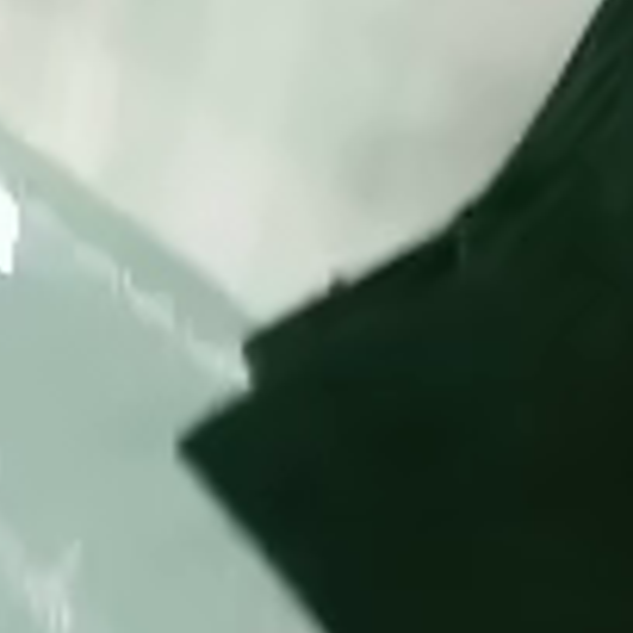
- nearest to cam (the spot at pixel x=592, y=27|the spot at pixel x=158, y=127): the spot at pixel x=592, y=27
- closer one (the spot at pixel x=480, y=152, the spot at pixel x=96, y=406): the spot at pixel x=480, y=152
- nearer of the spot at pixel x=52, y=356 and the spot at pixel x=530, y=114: the spot at pixel x=530, y=114
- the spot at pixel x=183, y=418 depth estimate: 392 mm
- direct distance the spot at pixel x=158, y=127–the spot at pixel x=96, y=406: 90 mm
